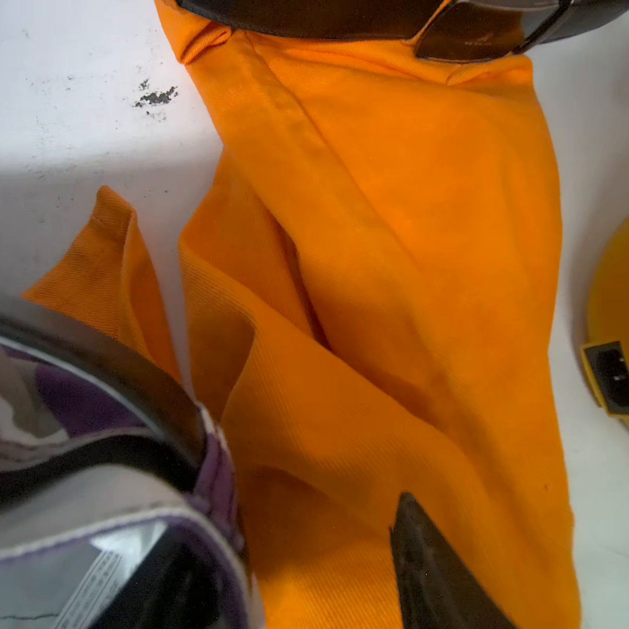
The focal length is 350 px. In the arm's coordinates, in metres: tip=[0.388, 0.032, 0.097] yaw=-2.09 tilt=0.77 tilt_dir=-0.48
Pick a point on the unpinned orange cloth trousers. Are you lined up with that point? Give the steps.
Unpinned orange cloth trousers: pixel (369, 241)
Where the gripper would land, going straight down: (310, 475)
Error right in the picture: about 0.026 m
Error up in the picture: about 0.092 m
Picture right, in the arm's axes = (cos(yaw), sin(yaw)) = (cos(-2.09), sin(-2.09)) = (-0.496, -0.868)
Picture up, in the arm's axes = (-sin(yaw), cos(yaw)) = (0.868, -0.496)
Move = error right * picture right + error up * picture up = 0.026 * (-0.496, -0.868) + 0.092 * (0.868, -0.496) = (0.067, -0.068) m
Goal = tip + move = (0.388, 0.032) + (0.067, -0.068) = (0.455, -0.036) m
Distance to move = sqrt(0.067^2 + (-0.068)^2) = 0.095 m
Lined up (within 0.02 m)? 0.095 >= 0.02, so no
